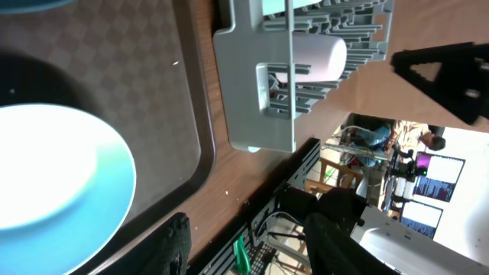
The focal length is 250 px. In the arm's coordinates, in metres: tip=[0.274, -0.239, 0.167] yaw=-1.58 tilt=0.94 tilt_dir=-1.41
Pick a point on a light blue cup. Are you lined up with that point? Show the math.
Light blue cup: pixel (48, 247)
Spot straight below the gripper: (71, 138)
Offset right in the picture ≈ -0.032 m
Offset up in the picture ≈ -0.072 m
Picture right, in the arm's axes = (cos(yaw), sin(yaw)) = (cos(-1.58), sin(-1.58)) = (-0.009, -1.000)
Picture up, in the arm's axes = (-sin(yaw), cos(yaw)) = (1.000, -0.009)
Move = offset right × picture right + offset up × picture up = -0.032 × (-0.009, -1.000) + (-0.072) × (1.000, -0.009) = (-0.072, 0.033) m
Goal = tip + move = (0.274, -0.239) + (-0.072, 0.033) = (0.202, -0.206) m
Length of the move = √((-0.072)² + 0.033²) = 0.079 m
Lined up (within 0.02 m)? 0.079 ≥ 0.02, so no
